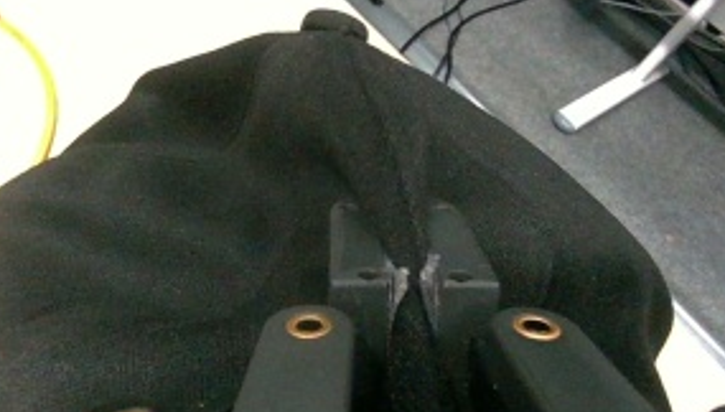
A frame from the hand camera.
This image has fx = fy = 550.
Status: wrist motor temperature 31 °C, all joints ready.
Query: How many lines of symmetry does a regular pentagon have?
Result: A regular pentagon has five lines of symmetry.
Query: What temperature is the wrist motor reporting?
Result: 31 °C
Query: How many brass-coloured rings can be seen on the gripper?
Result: Two rings
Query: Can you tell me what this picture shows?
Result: A dark gripper is pinching a piece of black fabric that looks like a cap on a pale surface, with a grey floor and some black cables in the background.
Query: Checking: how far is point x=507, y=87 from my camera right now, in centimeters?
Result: 152.7
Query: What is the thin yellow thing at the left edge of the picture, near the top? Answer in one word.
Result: Cable
